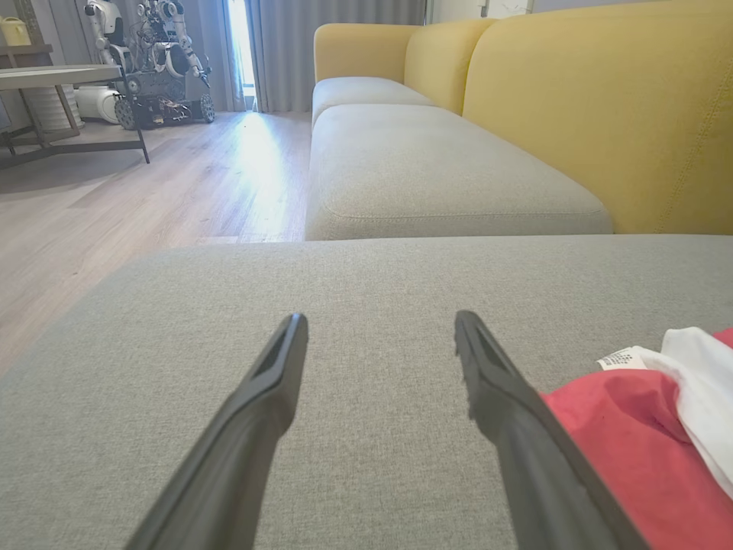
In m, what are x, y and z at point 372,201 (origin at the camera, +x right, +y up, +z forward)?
(0.010, 0.126, 0.646)

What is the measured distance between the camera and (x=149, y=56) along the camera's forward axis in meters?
2.88

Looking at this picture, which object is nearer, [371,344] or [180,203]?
[371,344]

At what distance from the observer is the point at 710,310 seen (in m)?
0.32

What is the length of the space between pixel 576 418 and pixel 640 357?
0.08 m

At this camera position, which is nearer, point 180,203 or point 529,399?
point 529,399

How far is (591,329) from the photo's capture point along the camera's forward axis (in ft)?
0.97

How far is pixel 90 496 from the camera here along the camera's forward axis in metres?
0.20

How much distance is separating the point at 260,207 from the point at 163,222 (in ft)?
1.18

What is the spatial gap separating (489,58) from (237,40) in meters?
2.80

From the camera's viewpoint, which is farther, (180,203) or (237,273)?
(180,203)

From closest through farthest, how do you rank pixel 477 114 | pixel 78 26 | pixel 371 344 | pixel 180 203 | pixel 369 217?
pixel 371 344 < pixel 369 217 < pixel 477 114 < pixel 180 203 < pixel 78 26

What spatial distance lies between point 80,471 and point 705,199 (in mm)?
879

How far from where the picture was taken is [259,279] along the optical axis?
377 mm

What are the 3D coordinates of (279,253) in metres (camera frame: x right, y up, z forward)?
(-0.100, 0.024, 0.436)

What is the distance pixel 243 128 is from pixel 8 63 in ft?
4.40

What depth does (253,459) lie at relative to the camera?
68 millimetres

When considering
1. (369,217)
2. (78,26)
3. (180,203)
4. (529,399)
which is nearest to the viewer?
(529,399)

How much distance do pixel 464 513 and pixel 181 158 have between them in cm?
235.1

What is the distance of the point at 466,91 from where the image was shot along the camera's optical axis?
151.6 cm

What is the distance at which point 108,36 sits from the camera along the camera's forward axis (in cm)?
284.4

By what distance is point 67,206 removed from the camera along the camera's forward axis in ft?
5.00

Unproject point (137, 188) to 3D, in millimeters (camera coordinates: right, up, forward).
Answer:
(-1034, 392, 1715)
